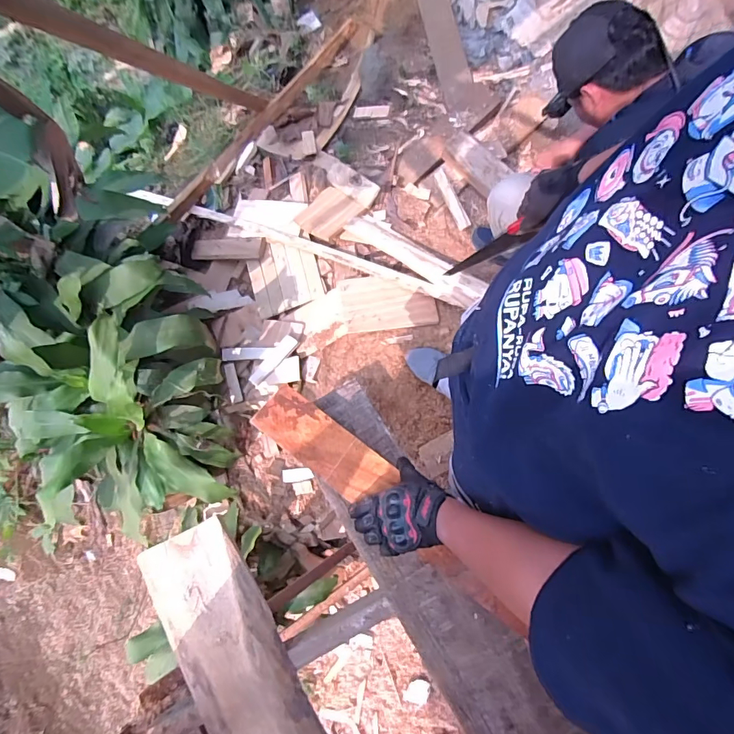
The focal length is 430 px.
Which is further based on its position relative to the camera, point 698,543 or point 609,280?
point 609,280

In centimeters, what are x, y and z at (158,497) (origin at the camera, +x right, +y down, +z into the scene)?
(-53.7, 33.6, 110.5)

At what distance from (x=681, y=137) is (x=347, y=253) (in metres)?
1.366

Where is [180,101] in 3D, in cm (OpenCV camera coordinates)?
(-97.8, -139.0, 225.3)

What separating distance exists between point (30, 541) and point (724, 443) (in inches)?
99.73

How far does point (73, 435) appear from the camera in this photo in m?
1.129

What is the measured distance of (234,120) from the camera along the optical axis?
84.40 inches

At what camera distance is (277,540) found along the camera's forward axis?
1.410 metres

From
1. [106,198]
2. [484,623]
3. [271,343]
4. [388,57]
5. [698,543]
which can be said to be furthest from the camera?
[388,57]

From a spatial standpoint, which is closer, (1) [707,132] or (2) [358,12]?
(1) [707,132]

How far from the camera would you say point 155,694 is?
2.582ft

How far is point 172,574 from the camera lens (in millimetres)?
750

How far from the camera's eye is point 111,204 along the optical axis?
1.203 metres

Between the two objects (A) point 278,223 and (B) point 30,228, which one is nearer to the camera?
(B) point 30,228

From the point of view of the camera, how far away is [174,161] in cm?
227.0

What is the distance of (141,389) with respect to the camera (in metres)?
1.167

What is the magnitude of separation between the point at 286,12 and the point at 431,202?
4.769 ft

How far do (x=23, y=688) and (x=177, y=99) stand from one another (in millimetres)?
2793

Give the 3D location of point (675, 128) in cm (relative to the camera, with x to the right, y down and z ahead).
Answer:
(18.2, -14.1, 25.4)

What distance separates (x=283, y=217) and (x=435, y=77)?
0.853 m

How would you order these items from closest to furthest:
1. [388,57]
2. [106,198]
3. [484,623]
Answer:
[484,623]
[106,198]
[388,57]

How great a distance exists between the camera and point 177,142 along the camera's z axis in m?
2.294

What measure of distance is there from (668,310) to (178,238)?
177.2 cm
